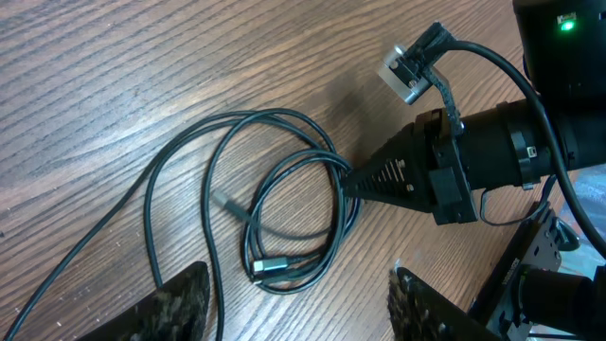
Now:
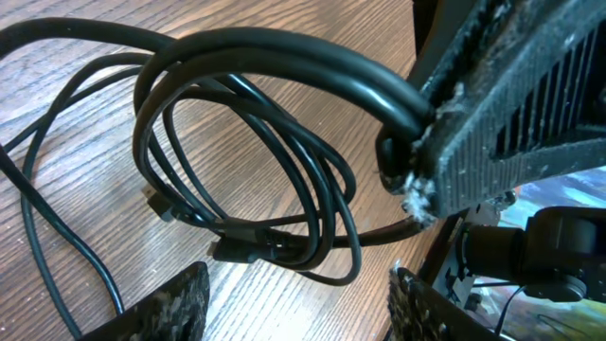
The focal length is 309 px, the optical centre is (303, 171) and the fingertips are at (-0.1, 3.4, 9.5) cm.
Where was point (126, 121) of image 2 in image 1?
[208, 144]
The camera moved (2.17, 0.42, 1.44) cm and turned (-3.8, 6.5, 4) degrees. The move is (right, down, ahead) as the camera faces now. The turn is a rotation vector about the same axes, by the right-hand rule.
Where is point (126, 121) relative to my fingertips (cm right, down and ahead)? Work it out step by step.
In image 1: (208, 144)
Lens distortion: small
With the camera's turn undone = (208, 144) rotated by (3.8, -6.5, -4) degrees = (165, 130)
Disparity in x = 165 - 126 = 39 px
Pixels from centre = 165 - 303 = -138 px
Depth = (focal length * move right - pixels from centre * move ahead) / disparity = (309 * 2.17 - (-138) * 1.44) / 39 = (670.53 - (-198.72)) / 39 = 869.25 / 39 = 22.3 cm
Right of the camera = (x - centre x) * depth / focal length = (126 - 303) * 22.3 / 309 = -12.8 cm
Down from the camera = (y - centre y) * depth / focal length = (121 - 171) * 22.3 / 309 = -3.6 cm
Offset = (right, down, depth) - fingertips = (-12.8, -3.6, 22.3) - (-0.1, 3.4, 9.5) = (-12.7, -7.0, 12.8) cm
Would the fingertips close on that exact spot? no
